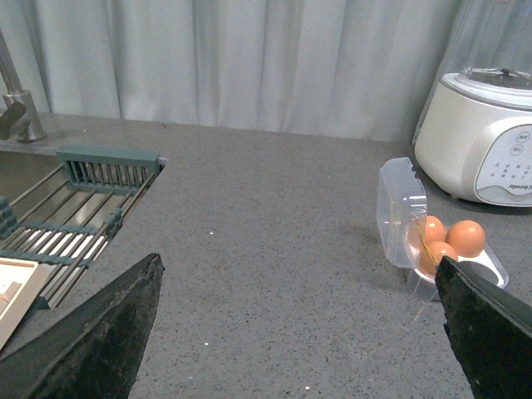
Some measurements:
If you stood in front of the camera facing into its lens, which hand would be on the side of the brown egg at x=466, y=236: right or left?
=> left
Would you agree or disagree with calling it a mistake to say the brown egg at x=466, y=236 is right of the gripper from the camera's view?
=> disagree
